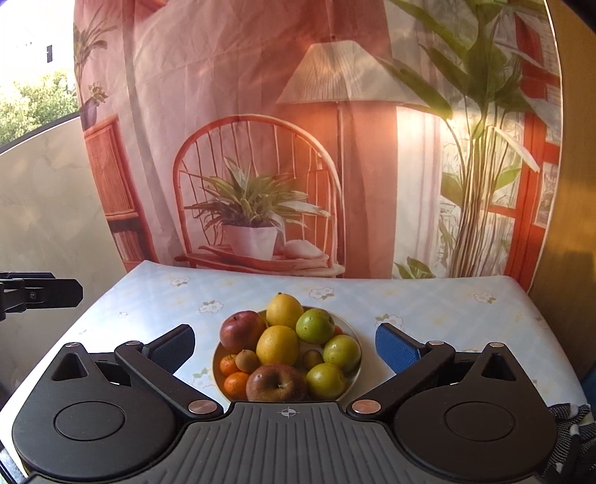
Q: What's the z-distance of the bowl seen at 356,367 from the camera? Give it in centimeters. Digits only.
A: 31.4
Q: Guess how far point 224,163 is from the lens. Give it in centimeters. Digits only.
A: 56.9
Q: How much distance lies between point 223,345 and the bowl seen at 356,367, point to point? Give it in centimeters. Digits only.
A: 17.4
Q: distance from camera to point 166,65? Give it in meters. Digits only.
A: 0.470
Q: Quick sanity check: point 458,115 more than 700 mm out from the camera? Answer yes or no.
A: no
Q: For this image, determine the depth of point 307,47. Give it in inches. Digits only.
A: 15.7
